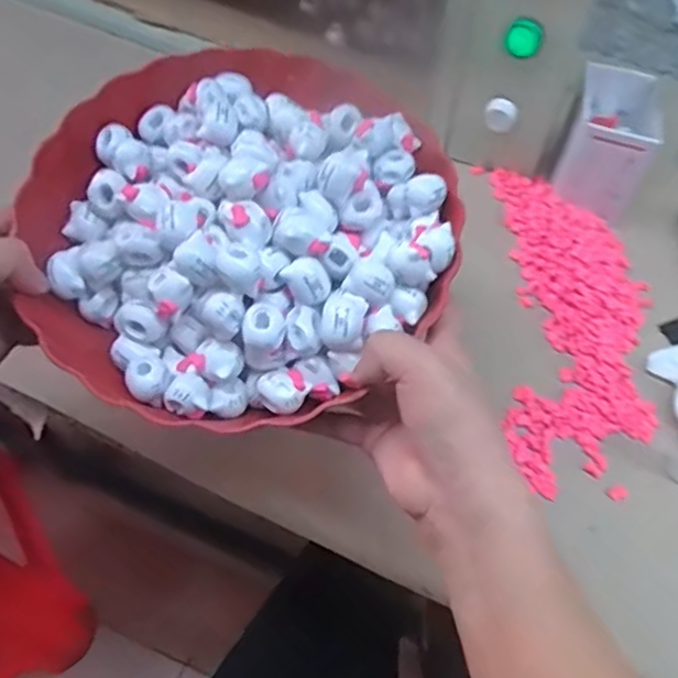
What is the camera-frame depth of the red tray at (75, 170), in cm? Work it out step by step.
Edge pixels: (14, 232), (463, 232)
True size parallel to the image plane: about 26.0 cm
Apparent size = 463 - 14 = 449 px
Focal length: about 670 px
Depth = focal length * true size / apparent size = 670 * 26.0 / 449 = 38.8 cm
